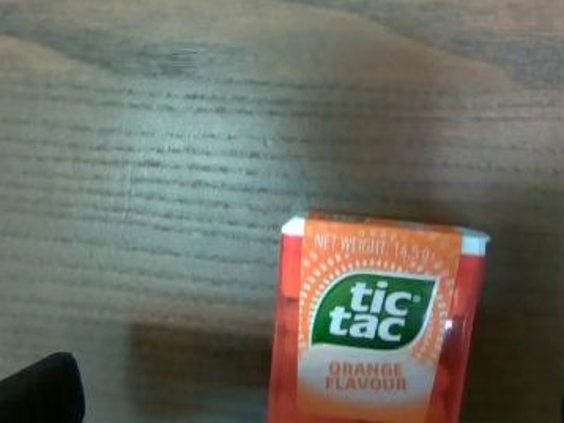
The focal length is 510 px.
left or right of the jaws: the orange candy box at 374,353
Right
